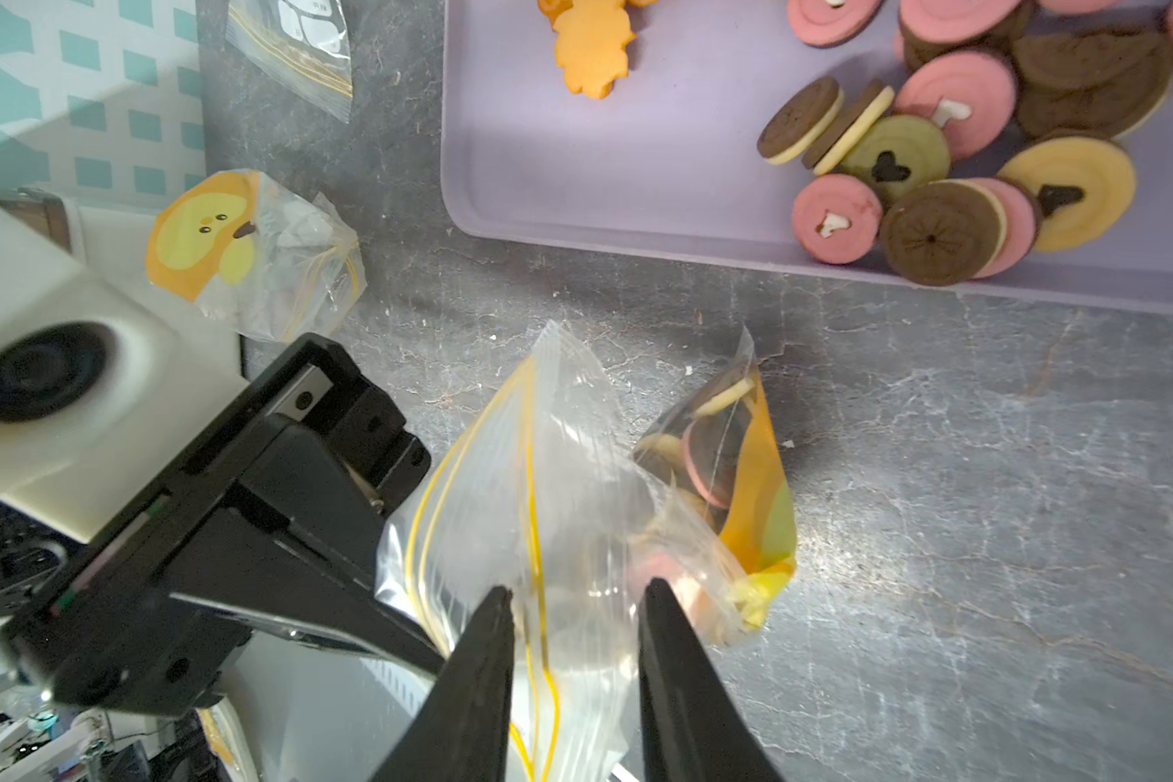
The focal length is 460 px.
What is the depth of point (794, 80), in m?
0.18
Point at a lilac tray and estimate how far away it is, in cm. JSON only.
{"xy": [641, 174], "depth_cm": 22.3}
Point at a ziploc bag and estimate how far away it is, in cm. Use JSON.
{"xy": [258, 253], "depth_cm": 33.3}
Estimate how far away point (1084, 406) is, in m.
0.15
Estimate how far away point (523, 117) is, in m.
0.26
